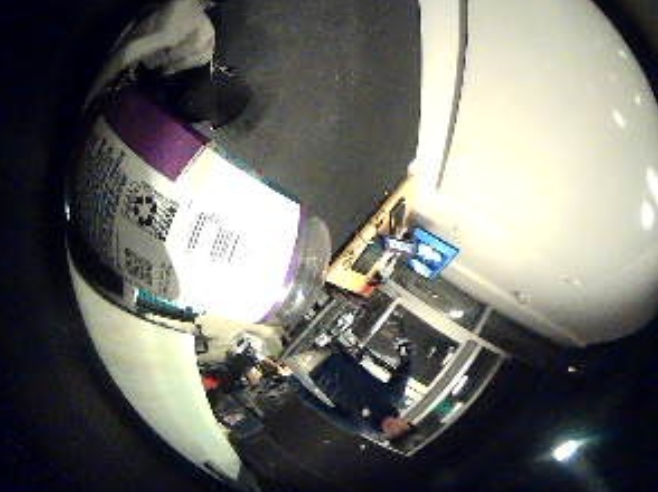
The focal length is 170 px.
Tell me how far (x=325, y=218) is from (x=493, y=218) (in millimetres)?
909

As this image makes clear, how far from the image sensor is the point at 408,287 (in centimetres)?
207.8

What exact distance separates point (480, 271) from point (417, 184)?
3.393 feet

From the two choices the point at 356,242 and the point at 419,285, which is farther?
the point at 419,285

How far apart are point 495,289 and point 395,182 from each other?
154.7cm

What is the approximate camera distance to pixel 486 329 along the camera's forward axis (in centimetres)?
163.1

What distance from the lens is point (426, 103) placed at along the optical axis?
46.3 cm

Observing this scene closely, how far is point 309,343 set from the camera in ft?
3.487

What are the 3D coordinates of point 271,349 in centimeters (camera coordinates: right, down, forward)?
(-85.2, 149.4, 228.4)

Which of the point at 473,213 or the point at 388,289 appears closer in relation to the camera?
the point at 473,213

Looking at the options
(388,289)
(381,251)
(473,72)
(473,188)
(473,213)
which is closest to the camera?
(473,72)

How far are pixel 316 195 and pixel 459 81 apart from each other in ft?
2.163

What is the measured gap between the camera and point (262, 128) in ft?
0.839

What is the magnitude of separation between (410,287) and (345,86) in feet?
7.409

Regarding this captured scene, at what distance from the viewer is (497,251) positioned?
800 mm

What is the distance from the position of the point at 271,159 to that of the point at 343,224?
369mm

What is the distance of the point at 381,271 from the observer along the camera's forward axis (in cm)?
153.1

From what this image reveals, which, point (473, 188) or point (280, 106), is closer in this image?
point (280, 106)

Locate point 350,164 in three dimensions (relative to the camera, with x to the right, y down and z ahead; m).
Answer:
(0.057, -0.237, 0.455)

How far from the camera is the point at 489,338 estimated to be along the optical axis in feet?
5.212

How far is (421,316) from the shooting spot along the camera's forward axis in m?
1.772

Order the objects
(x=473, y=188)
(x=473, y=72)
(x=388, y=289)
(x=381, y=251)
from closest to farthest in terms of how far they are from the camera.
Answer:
1. (x=473, y=72)
2. (x=473, y=188)
3. (x=381, y=251)
4. (x=388, y=289)

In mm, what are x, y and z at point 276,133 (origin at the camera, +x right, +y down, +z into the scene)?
(-111, -206, 276)
